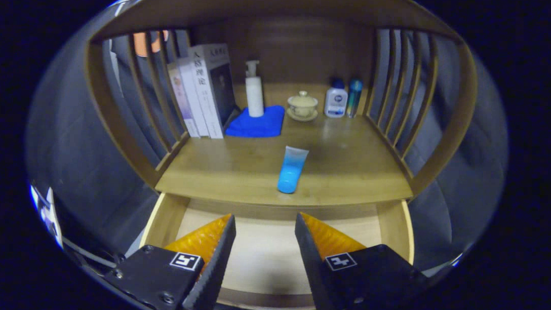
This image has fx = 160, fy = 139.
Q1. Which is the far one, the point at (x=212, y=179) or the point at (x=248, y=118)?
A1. The point at (x=248, y=118).

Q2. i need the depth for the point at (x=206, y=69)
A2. 25.3cm.

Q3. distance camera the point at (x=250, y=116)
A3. 44.3cm.

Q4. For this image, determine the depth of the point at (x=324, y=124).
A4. 42.4cm.

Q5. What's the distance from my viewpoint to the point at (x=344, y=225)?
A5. 31.3cm.

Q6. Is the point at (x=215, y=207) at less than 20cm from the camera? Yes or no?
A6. No.

